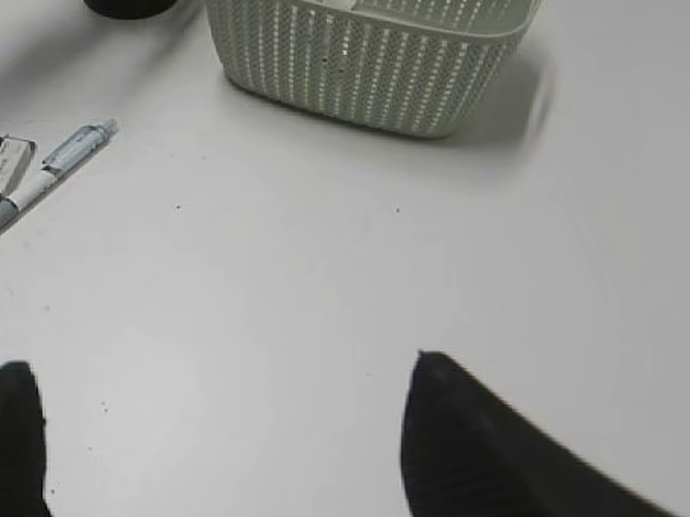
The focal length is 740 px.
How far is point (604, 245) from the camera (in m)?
0.432
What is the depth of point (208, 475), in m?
0.344
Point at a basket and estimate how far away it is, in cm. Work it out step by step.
Position in the image: (403, 63)
Edge pixels: (212, 30), (525, 30)
Apparent size = 525 − 212 = 313 px
True size ≈ 18.8 cm
Distance from the camera = focal length × true size / apparent size = 740 × 18.8 / 313 = 44.4 cm
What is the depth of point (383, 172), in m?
0.467
